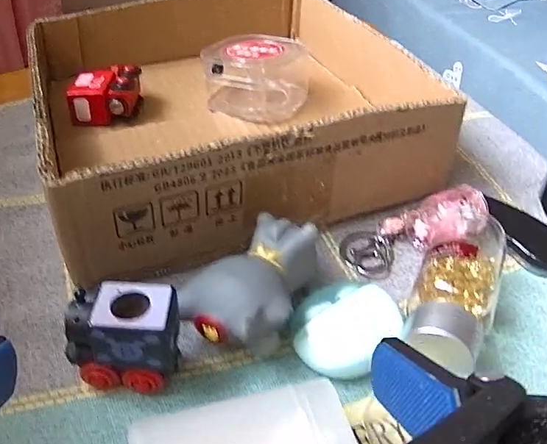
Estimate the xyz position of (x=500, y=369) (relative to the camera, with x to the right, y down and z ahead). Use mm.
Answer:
(124, 78, 271)

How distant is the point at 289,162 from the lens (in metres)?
0.291

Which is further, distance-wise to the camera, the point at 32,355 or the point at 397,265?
the point at 397,265

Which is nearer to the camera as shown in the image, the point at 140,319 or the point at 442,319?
the point at 140,319

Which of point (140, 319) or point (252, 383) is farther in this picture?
point (252, 383)

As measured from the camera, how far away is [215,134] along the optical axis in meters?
0.381

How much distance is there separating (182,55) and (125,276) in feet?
0.875

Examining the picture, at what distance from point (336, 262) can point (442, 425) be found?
9.50 inches

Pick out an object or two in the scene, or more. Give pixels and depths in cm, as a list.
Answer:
- black oval case (532, 241): 33.0 cm
- open cardboard box (260, 190): 29.4 cm
- red label (255, 51): 40.0 cm
- mint round case (348, 329): 25.9 cm
- red toy train (103, 95): 37.0 cm
- black toy train (127, 337): 22.0 cm

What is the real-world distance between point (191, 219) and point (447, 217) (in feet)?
0.503

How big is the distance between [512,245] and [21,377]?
0.299 m

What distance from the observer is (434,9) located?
1004mm

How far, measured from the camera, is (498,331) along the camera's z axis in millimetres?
291

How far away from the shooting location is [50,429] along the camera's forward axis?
0.227 meters

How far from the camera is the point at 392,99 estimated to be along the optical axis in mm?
399

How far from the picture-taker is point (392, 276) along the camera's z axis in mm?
317

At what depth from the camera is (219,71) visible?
0.384 m

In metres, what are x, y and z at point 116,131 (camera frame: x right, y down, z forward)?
(-0.111, -0.064, 0.376)
